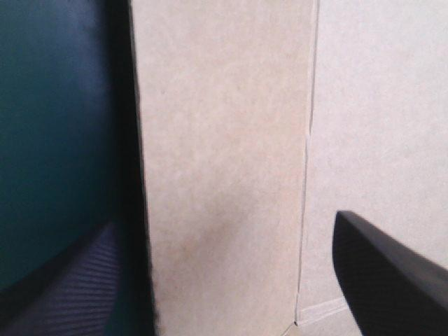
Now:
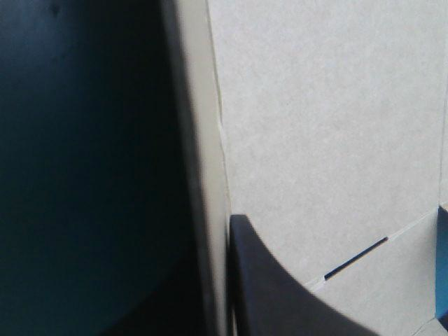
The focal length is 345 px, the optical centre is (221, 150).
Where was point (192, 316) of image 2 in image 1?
on the gripper
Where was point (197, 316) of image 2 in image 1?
on the gripper
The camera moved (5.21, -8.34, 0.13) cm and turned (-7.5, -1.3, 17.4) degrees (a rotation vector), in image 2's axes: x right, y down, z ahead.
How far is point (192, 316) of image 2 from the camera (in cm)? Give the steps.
Match in image 1: it moves with the camera, so can't triangulate
Depth by eye: about 6.4 cm
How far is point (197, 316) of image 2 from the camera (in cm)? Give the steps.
Match in image 1: it moves with the camera, so can't triangulate
Depth by eye: about 6.4 cm
